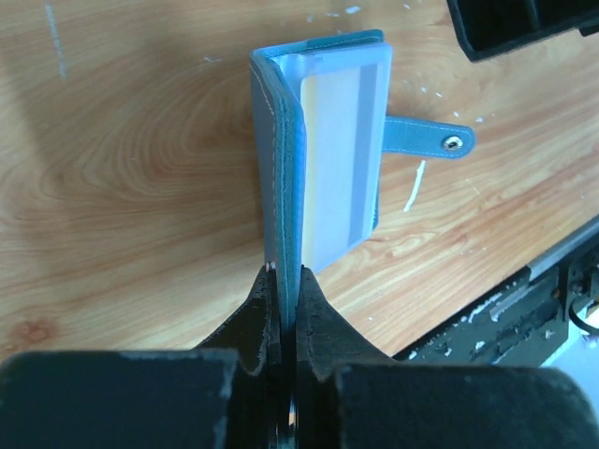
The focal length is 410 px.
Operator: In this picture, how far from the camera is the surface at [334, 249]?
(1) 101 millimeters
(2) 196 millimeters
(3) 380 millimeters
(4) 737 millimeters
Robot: (2) 196 millimeters
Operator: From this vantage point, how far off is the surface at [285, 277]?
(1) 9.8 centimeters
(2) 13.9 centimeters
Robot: (1) 9.8 centimeters
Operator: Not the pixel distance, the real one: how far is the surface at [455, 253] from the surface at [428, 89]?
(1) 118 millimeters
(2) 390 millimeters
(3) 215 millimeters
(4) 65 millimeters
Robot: (1) 118 millimeters
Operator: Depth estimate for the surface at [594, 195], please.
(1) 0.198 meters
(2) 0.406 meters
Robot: (2) 0.406 meters
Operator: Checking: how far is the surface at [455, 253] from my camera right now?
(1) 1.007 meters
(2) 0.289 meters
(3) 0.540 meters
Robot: (2) 0.289 meters
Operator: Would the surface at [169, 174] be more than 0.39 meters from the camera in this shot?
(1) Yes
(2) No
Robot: (2) No
